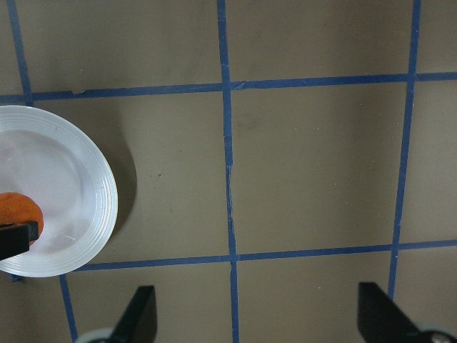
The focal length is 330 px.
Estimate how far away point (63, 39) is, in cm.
39.5
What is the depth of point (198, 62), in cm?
40.8
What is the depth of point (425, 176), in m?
0.459
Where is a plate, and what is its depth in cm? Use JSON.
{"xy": [51, 163], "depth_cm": 42.2}
